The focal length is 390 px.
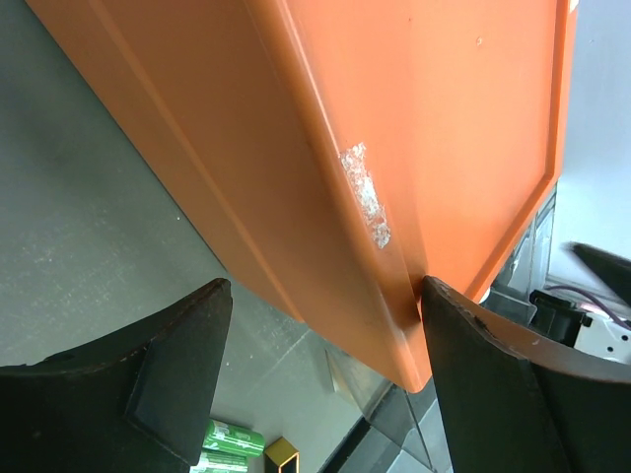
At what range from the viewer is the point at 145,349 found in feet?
0.268

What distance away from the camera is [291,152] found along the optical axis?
9.1 centimetres

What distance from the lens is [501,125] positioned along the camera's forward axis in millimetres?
155

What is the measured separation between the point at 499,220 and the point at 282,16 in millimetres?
155

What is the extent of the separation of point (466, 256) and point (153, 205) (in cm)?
16.2

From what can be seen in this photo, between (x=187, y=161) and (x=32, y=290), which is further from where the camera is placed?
(x=32, y=290)

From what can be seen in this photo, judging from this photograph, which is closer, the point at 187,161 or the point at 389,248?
the point at 389,248

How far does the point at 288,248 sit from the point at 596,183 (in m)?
0.790

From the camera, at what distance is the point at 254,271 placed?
0.197 m

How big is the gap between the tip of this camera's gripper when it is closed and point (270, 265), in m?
0.032

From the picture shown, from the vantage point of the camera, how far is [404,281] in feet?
0.410

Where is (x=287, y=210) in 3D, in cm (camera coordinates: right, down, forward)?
(-1.0, -0.8, 11.6)

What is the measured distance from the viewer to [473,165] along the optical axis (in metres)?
0.147

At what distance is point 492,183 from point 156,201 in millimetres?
169

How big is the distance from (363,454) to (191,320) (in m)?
0.459

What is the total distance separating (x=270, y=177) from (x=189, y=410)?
0.068m

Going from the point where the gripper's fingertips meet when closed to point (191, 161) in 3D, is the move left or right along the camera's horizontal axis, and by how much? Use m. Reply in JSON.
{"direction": "left", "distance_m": 0.049}

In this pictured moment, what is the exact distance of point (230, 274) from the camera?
0.256 metres

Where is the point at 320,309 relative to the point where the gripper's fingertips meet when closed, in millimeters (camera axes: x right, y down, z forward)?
(-1, 12, 16)

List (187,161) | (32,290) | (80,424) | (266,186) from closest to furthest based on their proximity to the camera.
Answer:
(80,424) → (266,186) → (187,161) → (32,290)

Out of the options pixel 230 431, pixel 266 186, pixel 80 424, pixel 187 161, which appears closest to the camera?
pixel 80 424

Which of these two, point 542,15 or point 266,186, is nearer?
point 266,186

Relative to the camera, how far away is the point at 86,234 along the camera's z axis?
18.8cm

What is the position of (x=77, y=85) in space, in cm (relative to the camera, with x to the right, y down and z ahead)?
(-10.7, -6.7, 16.8)

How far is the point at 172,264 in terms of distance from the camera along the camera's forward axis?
226mm

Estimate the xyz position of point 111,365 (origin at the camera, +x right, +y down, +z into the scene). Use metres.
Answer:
(-0.038, 0.023, 0.070)

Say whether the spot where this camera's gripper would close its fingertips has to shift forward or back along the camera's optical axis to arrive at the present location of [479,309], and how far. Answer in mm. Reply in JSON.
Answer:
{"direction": "back", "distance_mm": 43}
